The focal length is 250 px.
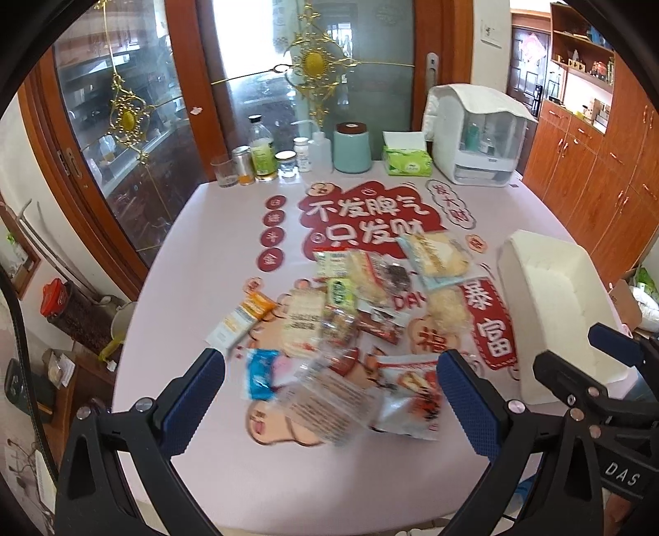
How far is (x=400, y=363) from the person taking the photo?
0.30 metres

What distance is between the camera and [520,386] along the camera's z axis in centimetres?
27.9

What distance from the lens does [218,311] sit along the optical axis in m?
0.41

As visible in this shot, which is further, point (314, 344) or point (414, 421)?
point (314, 344)

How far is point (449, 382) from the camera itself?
9.5 cm

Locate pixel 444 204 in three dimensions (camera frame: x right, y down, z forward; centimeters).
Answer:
(29.3, -19.0, 57.0)

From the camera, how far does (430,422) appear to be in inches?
10.13

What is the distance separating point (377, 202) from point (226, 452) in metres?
0.58

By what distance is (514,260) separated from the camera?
1.158ft

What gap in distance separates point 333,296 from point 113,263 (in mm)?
1188

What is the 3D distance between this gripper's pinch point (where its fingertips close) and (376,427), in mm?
187

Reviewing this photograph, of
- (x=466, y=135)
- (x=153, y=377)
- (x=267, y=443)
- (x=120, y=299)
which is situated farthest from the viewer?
(x=120, y=299)

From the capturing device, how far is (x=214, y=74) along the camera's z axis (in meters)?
0.49

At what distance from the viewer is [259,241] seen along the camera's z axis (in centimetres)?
51.7

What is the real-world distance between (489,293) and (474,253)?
102 mm

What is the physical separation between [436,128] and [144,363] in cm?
90.4

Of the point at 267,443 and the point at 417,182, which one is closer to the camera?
the point at 267,443

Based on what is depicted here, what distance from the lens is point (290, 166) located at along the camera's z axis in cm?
68.2

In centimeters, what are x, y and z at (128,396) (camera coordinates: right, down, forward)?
(-34.8, 20.4, 30.5)

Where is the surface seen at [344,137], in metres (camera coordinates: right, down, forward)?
(0.045, -0.376, 0.595)

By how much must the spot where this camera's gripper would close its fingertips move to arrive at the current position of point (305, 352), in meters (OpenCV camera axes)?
(-0.031, 0.067, 0.215)

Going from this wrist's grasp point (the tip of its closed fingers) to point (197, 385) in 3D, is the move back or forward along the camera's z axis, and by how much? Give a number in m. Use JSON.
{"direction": "back", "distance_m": 0.050}

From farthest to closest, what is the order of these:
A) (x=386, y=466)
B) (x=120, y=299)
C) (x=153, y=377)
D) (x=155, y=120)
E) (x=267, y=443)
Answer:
(x=120, y=299) > (x=155, y=120) > (x=153, y=377) > (x=267, y=443) > (x=386, y=466)

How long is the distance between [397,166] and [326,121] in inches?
10.04

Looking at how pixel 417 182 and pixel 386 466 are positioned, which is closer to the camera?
pixel 386 466

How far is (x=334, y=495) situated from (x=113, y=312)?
60.12 inches

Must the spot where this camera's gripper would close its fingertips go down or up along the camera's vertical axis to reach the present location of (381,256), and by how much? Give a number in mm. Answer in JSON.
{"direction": "up", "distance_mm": 79}
